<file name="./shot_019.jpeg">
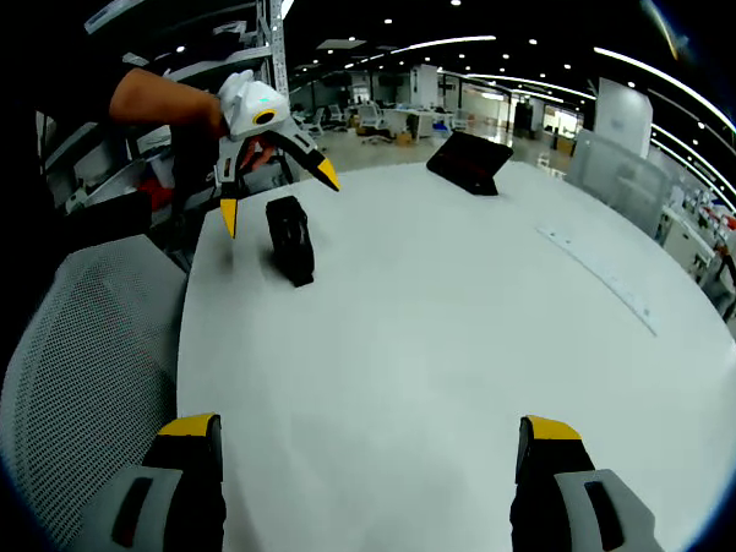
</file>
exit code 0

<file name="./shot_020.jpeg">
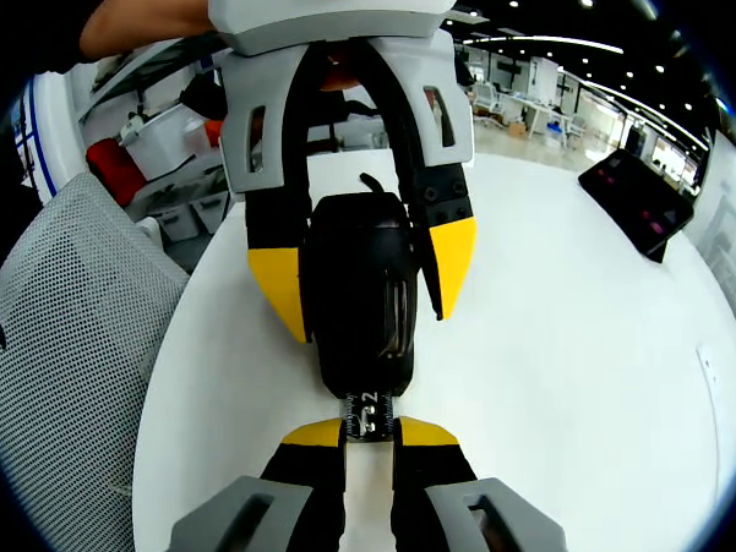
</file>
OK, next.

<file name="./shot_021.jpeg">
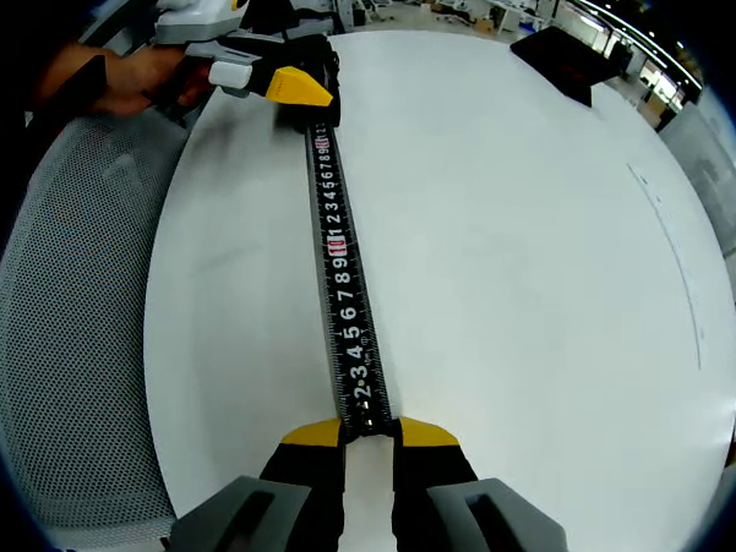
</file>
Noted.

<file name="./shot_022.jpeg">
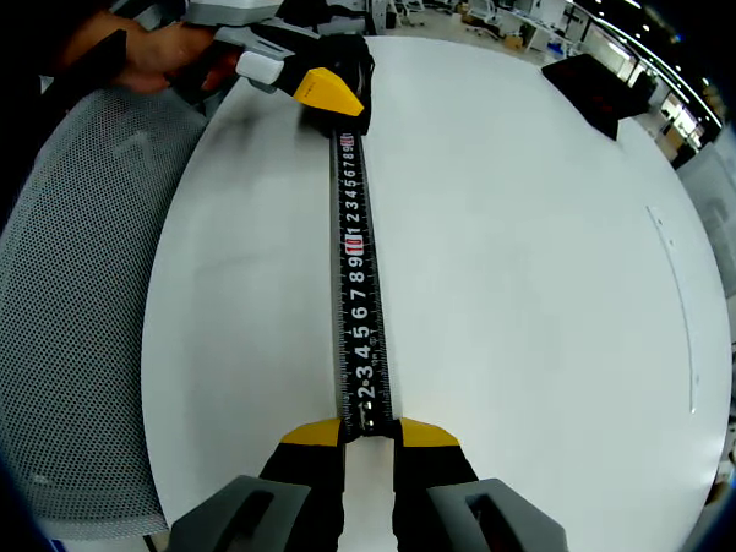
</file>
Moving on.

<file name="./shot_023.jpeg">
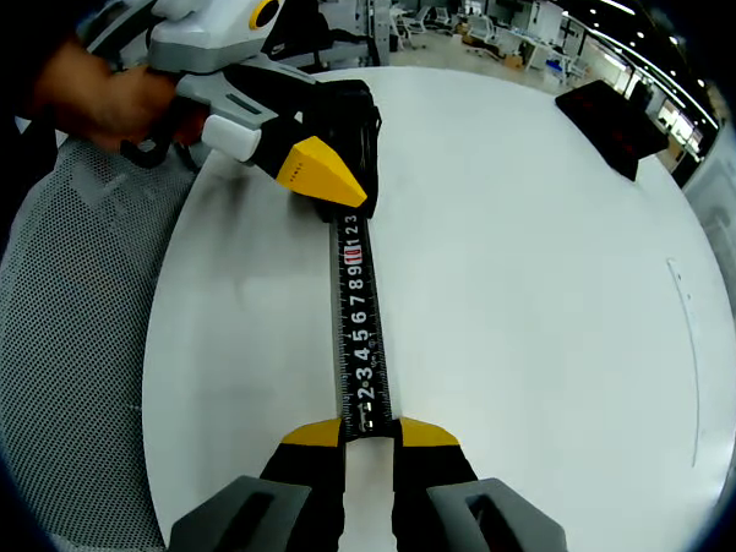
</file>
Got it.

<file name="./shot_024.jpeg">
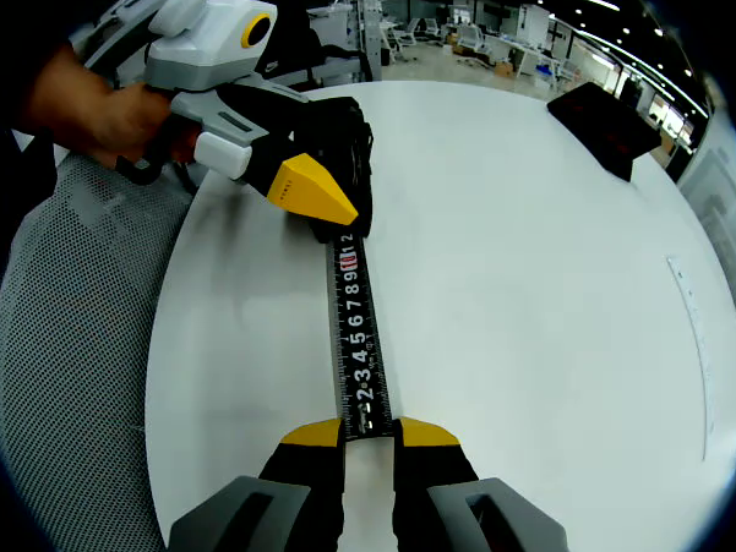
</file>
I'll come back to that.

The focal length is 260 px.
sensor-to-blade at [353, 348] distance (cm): 12
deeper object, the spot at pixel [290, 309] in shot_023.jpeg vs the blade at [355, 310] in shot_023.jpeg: spot at pixel [290, 309] in shot_023.jpeg
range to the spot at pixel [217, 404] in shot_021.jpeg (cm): 13
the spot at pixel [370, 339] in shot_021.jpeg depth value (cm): 12
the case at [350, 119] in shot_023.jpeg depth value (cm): 14
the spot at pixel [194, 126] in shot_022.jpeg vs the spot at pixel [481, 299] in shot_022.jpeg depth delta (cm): 9
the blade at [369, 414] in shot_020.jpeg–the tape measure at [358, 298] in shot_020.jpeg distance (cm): 6
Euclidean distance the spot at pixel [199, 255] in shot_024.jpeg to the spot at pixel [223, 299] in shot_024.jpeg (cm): 6
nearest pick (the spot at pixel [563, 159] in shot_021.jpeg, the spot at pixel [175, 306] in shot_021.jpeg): spot at pixel [175, 306] in shot_021.jpeg
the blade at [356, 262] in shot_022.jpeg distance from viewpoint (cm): 14
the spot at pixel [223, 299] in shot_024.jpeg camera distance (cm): 17
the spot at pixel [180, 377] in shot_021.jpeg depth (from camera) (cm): 13
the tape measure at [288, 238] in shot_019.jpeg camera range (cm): 29
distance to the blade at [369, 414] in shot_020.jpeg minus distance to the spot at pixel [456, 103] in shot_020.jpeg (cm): 3
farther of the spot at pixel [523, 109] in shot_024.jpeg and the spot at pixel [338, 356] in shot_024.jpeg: spot at pixel [523, 109] in shot_024.jpeg
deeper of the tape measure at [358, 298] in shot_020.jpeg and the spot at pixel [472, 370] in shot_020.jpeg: spot at pixel [472, 370] in shot_020.jpeg
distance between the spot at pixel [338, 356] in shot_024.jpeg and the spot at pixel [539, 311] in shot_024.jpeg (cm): 14
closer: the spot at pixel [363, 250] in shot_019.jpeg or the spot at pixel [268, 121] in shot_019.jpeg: spot at pixel [268, 121] in shot_019.jpeg
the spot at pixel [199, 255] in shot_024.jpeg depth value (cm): 20
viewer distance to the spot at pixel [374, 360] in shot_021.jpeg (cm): 11
